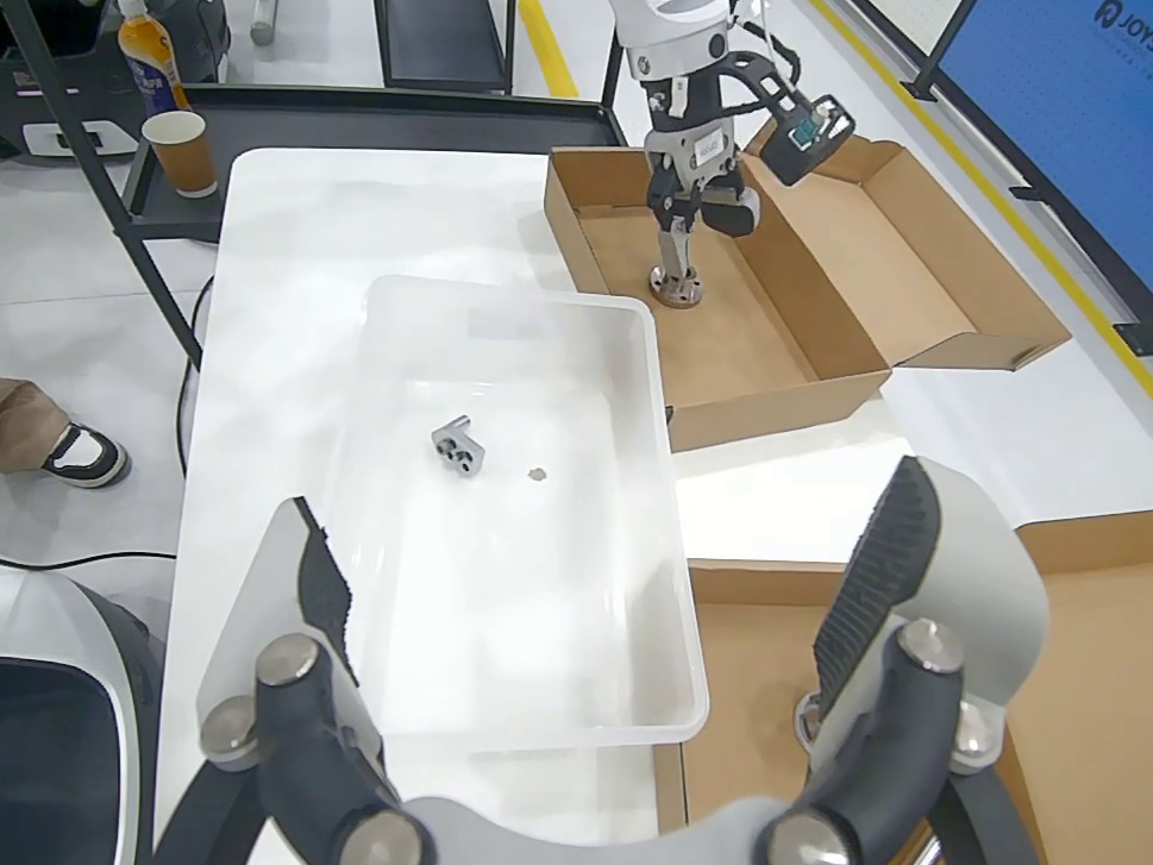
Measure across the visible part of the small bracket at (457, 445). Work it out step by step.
Physical span: about 4.4 cm
Edge pixels: (447, 424), (471, 476)
Apparent span = sqrt((471 - 447)^2 + (476 - 424)^2) = 57 px
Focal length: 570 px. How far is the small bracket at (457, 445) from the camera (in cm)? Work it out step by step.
Depth = focal length * physical span / apparent span = 570 * 4.4 / 57 = 44.0 cm
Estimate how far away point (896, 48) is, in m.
2.448
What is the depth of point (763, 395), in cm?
44.5
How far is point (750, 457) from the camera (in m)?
0.476
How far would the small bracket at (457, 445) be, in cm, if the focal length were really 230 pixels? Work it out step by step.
Depth = focal length * physical span / apparent span = 230 * 4.4 / 57 = 17.8 cm
